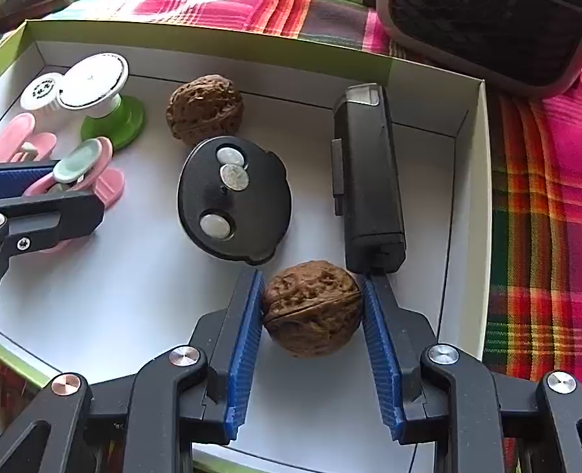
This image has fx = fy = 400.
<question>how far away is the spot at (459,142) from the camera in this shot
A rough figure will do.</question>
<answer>15 cm</answer>
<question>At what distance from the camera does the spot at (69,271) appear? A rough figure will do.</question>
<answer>14 cm</answer>
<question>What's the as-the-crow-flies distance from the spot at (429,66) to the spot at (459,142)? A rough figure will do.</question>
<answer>4 cm</answer>
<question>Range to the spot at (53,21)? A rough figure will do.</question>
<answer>16 cm</answer>
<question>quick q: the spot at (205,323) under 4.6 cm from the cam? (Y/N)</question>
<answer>N</answer>
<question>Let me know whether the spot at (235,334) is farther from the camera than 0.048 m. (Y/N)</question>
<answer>Y</answer>
